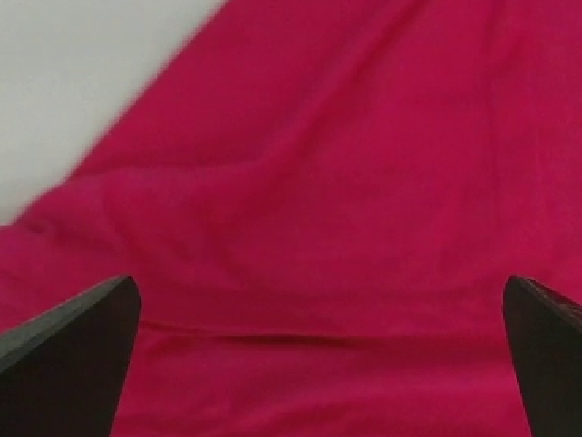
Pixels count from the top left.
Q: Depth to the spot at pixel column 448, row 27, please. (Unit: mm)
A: Approximately 314 mm
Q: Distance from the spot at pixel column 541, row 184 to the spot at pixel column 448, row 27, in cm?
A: Approximately 9 cm
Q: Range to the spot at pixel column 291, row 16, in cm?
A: Approximately 33 cm
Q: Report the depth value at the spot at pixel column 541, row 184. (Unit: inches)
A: Approximately 12 in
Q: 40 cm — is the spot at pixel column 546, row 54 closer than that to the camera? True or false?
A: True
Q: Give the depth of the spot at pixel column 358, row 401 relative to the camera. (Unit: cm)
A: Approximately 31 cm
